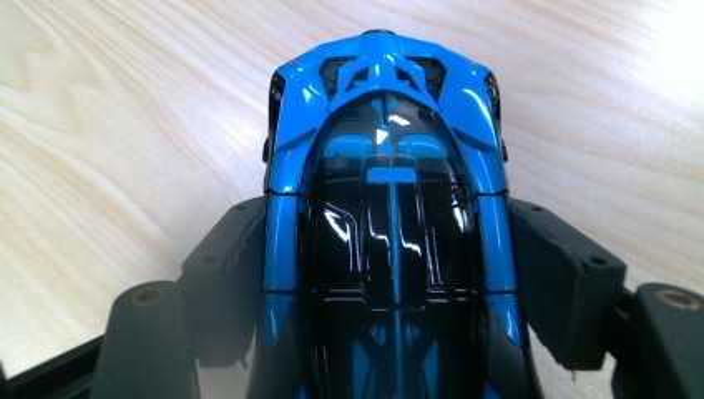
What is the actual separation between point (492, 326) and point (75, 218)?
0.155 m

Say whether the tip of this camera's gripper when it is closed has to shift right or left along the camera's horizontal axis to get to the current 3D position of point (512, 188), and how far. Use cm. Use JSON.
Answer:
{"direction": "right", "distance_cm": 5.0}

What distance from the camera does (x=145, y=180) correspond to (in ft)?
0.477

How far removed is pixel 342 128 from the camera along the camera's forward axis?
0.087 metres

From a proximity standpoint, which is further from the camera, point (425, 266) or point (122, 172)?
point (122, 172)

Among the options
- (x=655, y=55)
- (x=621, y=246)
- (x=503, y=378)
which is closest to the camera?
(x=503, y=378)

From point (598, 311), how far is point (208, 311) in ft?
0.228

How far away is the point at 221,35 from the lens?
16.9 cm

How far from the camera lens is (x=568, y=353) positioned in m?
0.067

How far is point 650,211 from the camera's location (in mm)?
126

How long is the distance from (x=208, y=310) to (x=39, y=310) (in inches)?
4.45

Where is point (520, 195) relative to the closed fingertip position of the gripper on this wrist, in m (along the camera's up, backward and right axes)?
(0.008, -0.019, 0.053)

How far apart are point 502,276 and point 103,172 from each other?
155 mm

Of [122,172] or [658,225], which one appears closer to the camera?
[658,225]

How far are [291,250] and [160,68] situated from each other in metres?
0.134

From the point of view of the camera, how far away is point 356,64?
0.092 meters

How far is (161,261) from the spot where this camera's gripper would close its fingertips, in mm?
84

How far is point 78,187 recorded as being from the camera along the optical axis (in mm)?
147

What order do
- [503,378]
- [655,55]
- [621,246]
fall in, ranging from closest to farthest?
[503,378]
[621,246]
[655,55]

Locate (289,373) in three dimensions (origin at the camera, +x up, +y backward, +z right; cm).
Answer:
(-3.3, -6.8, -1.2)

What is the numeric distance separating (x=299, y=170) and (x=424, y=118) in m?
0.032

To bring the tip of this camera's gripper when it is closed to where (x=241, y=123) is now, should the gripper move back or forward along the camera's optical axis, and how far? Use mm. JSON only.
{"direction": "forward", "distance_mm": 39}

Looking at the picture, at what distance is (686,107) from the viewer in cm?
13.8

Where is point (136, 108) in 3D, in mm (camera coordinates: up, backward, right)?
(40, -158, -94)

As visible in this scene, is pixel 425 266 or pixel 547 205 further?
pixel 547 205

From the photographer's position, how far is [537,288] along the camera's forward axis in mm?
75

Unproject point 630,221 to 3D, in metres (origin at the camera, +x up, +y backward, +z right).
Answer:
(-0.008, -0.125, 0.097)
